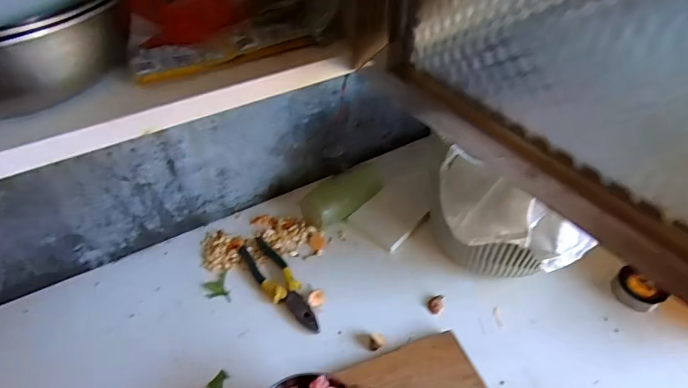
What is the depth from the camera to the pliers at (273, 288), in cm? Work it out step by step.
Edge pixels: (239, 255), (319, 326)
True size across the line of sight ~ 16.8 cm
Size in pixels = sqrt((319 - 239)**2 + (326 - 255)**2) = 107 px
Focal length ~ 440 px
Distance from the camera = focal length * true size / size in pixels = 440 * 16.8 / 107 = 69.1 cm
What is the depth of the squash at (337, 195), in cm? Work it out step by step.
Edge pixels: (305, 220), (376, 165)
True size across the line of sight ~ 15.6 cm
Size in pixels = sqrt((376 - 305)**2 + (220 - 165)**2) = 90 px
Distance from the camera = focal length * true size / size in pixels = 440 * 15.6 / 90 = 76.3 cm
